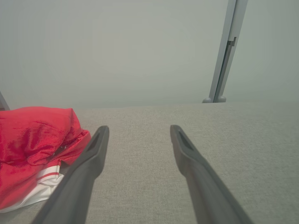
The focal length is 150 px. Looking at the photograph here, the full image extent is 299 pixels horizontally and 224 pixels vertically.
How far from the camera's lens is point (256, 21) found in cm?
61.0

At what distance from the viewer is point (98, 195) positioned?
21.5 centimetres

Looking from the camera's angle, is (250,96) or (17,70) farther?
(250,96)

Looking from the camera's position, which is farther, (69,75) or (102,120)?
(69,75)

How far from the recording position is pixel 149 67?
0.664 m

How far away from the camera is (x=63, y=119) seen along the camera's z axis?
24.5 cm

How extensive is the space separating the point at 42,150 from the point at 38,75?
564 millimetres

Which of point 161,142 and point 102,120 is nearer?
point 161,142

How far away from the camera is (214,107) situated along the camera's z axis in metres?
0.442

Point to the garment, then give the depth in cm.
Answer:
(10, 155), 20.0 cm

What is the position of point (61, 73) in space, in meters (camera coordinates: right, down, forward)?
(-0.371, -0.166, 0.641)

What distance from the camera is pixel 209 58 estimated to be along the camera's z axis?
66.7 centimetres

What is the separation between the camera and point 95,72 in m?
0.653

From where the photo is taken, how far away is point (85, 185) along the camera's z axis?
66 millimetres

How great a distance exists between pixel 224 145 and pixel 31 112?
0.334 meters

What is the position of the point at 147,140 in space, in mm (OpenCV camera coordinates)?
(-5, 58, 312)

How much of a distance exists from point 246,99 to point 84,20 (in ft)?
2.663

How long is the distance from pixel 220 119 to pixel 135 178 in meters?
0.248
